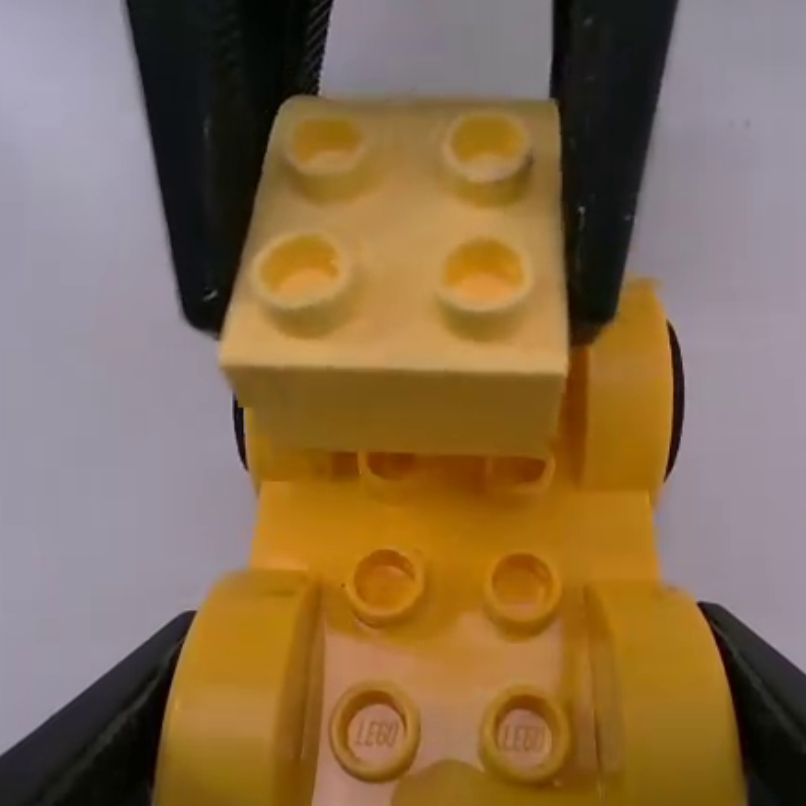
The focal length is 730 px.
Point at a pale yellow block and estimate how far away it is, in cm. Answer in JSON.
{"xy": [397, 314], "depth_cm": 6.8}
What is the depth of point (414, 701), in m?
0.08
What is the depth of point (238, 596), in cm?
7.9
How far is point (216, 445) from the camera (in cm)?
13.1
